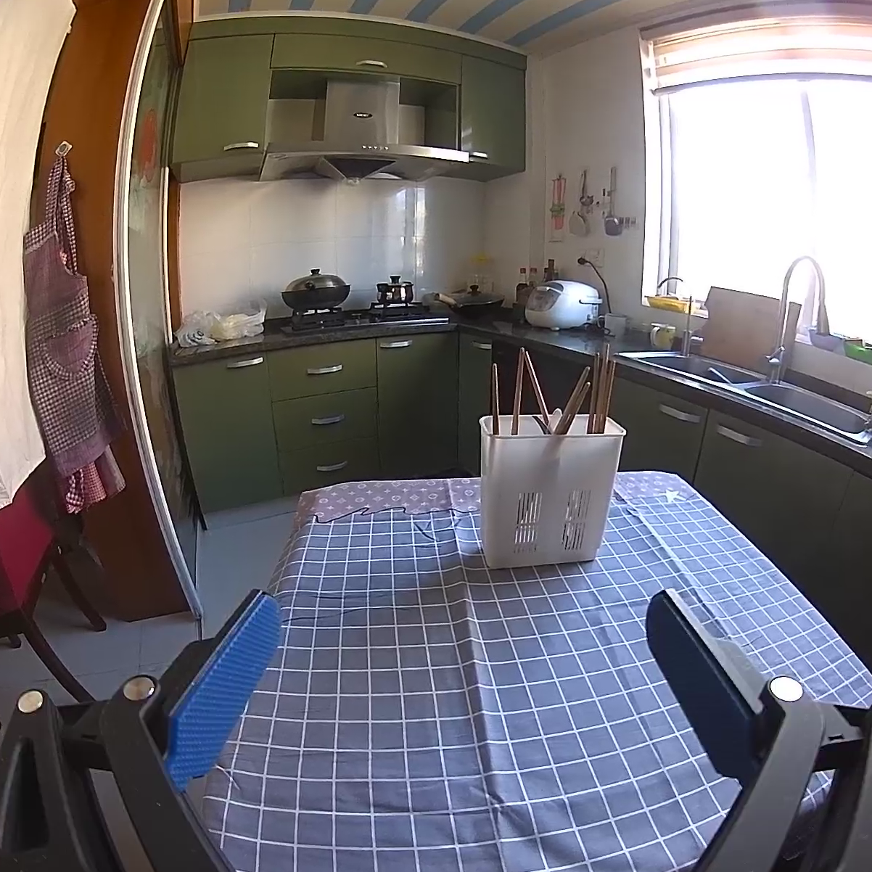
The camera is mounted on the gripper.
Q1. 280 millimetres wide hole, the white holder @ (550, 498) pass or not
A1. Yes.

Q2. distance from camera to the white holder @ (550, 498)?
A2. Close to 0.449 metres.

